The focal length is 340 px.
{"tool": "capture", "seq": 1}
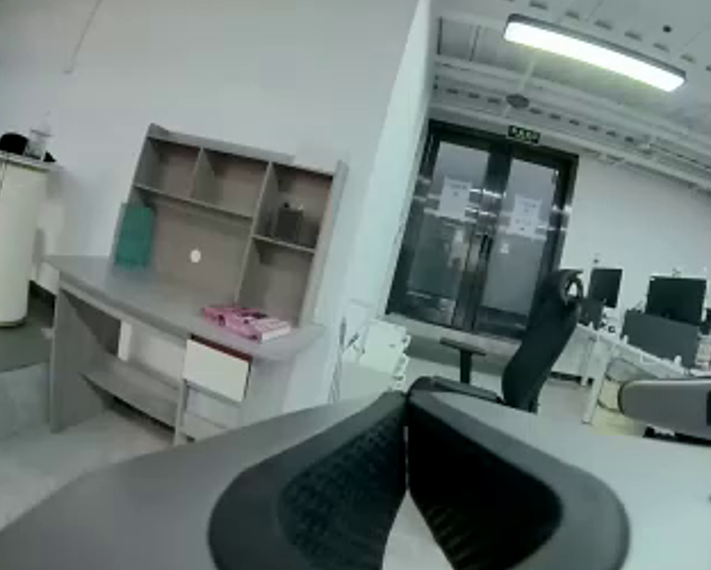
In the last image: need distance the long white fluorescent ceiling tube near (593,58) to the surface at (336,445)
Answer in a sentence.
The distance separating the long white fluorescent ceiling tube near (593,58) and the surface at (336,445) is roughly 2.35 m.
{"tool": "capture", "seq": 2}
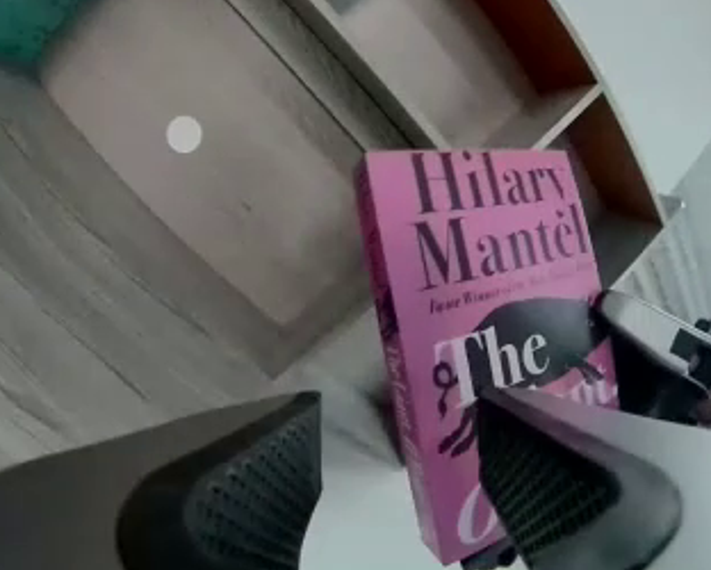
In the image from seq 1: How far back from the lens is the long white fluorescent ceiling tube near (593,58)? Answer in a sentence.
The z-distance from the camera to the long white fluorescent ceiling tube near (593,58) is 1.44 m.
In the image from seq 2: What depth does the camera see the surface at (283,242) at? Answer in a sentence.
The photo places the surface at (283,242) at a depth of 0.49 m.
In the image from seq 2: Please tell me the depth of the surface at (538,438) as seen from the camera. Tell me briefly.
The scene depth at the surface at (538,438) is 0.07 m.
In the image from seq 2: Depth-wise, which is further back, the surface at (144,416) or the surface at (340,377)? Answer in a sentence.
In terms of distance to the camera, between the surface at (144,416) and the surface at (340,377) the larger belongs to the surface at (340,377).
